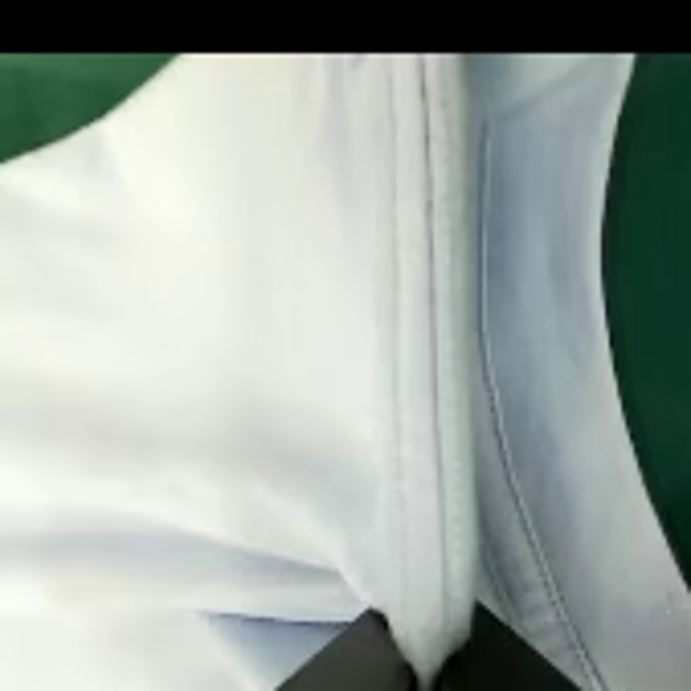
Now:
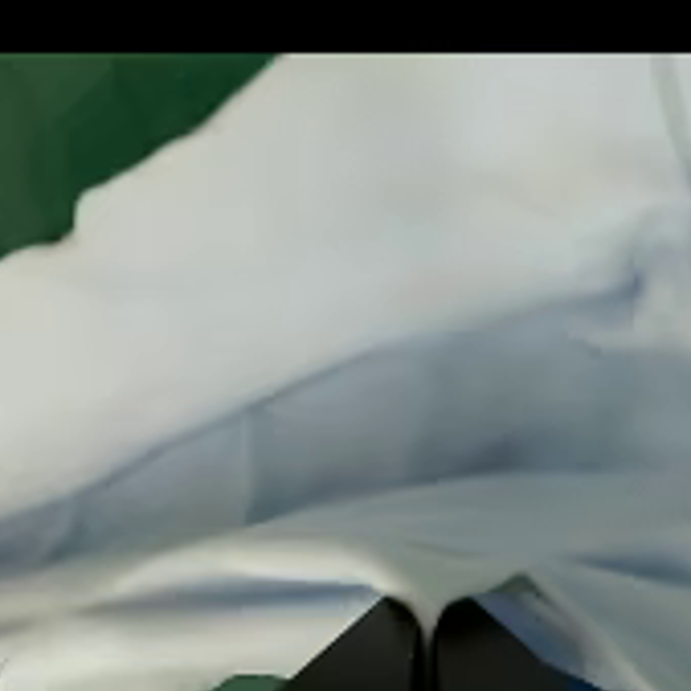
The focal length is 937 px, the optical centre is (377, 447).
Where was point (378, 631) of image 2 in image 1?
on the gripper
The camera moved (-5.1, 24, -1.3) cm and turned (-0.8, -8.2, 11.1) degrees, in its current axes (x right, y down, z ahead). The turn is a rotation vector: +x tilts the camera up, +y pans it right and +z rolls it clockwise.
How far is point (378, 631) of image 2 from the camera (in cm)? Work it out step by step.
Same point in image 1: it moves with the camera, so can't triangulate
Estimated depth ≈ 13.8 cm
